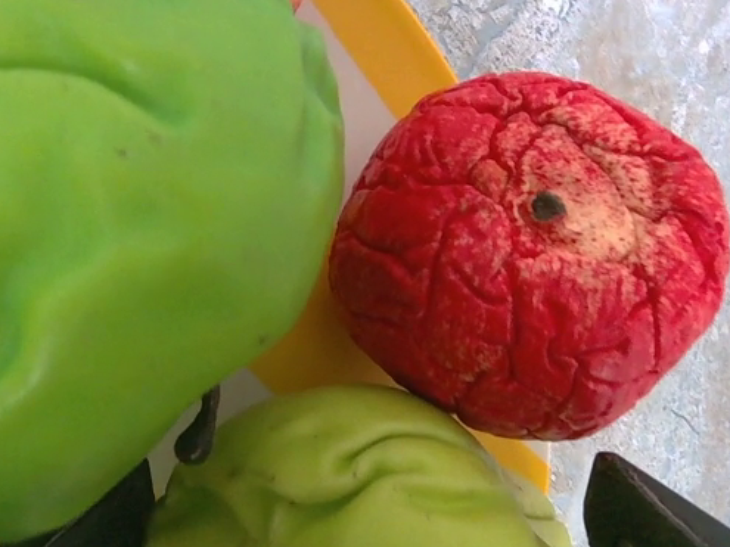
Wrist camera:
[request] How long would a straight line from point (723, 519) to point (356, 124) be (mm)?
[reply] approx. 202 mm
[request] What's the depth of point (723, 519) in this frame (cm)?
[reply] approx. 21.3 cm
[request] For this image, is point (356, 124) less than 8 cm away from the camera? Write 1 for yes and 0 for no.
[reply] 0
